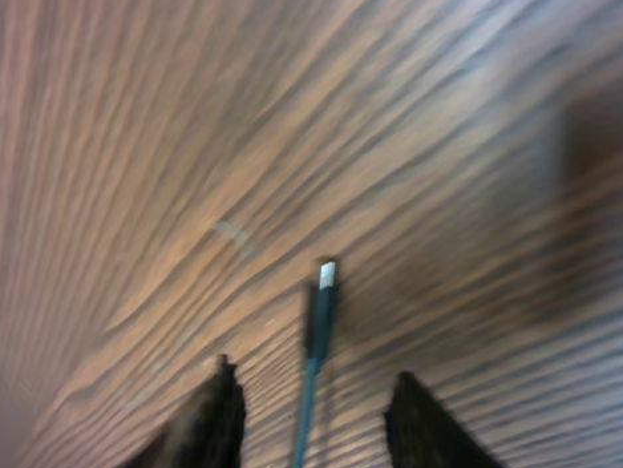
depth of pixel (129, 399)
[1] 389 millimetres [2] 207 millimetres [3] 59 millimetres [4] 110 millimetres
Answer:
[2]
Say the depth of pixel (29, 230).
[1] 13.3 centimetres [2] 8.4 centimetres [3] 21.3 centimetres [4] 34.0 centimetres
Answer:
[3]
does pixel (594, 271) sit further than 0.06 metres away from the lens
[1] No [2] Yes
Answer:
[2]
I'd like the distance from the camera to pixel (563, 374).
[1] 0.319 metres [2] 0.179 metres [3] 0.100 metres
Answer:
[3]
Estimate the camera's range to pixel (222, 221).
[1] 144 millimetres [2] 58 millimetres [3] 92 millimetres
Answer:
[1]
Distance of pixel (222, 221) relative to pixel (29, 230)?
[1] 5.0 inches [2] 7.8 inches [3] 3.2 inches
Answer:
[1]
